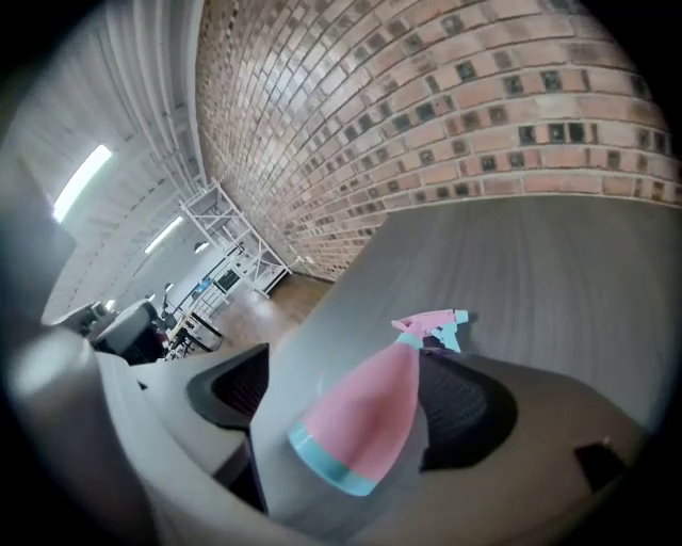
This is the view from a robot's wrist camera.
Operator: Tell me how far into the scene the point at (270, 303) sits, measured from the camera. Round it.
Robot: approx. 7 ft
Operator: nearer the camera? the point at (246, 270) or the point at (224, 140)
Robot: the point at (224, 140)
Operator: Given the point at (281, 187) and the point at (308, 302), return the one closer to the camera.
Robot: the point at (281, 187)
